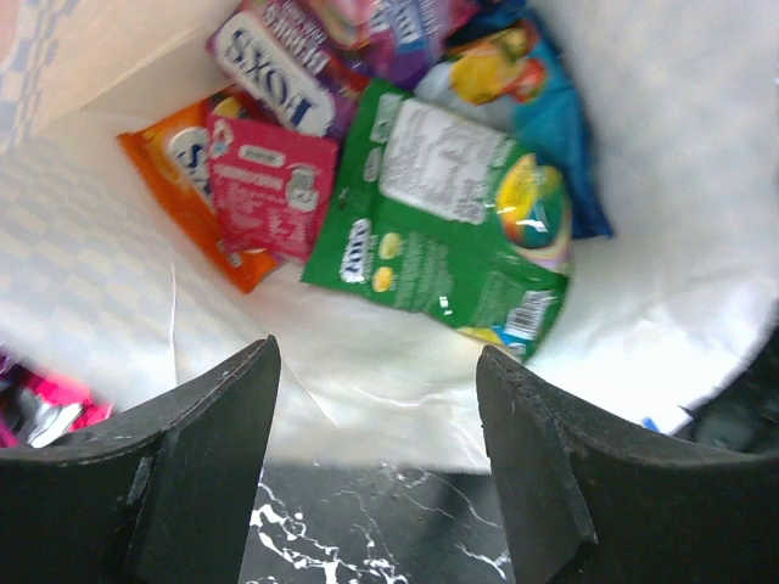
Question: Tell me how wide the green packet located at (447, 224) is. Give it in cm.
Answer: 14.9 cm

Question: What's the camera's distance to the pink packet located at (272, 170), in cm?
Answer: 30.2 cm

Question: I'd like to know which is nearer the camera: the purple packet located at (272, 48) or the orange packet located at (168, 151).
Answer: the purple packet

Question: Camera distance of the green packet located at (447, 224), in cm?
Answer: 28.4 cm

